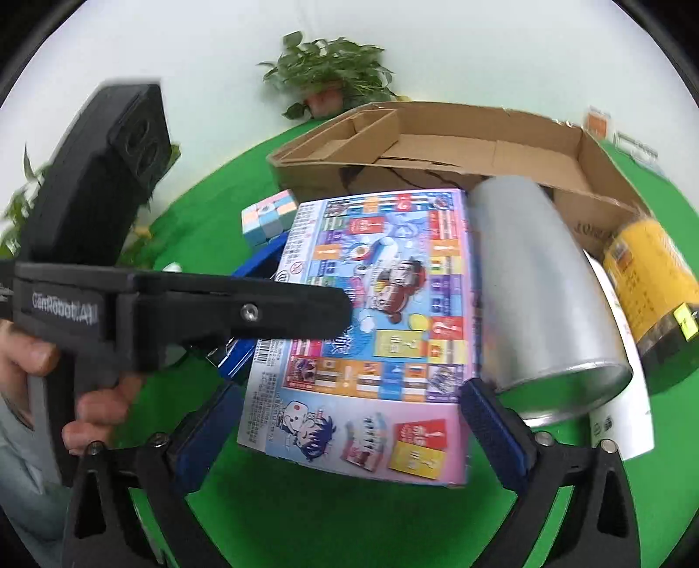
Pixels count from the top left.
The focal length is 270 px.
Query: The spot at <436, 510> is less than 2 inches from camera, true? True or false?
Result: False.
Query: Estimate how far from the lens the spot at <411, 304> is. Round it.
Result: 15 centimeters.
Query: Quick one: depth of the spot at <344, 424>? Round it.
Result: 13 centimeters.
